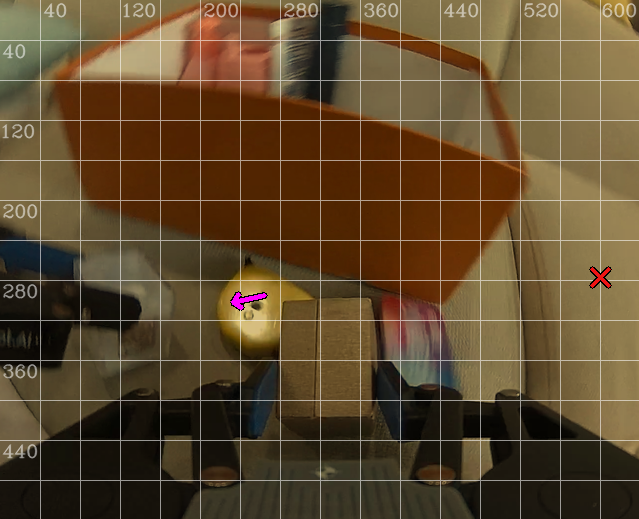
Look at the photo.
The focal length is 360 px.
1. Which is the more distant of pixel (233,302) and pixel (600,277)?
Pixel (600,277).
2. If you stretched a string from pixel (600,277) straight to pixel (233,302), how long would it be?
34.5 cm.
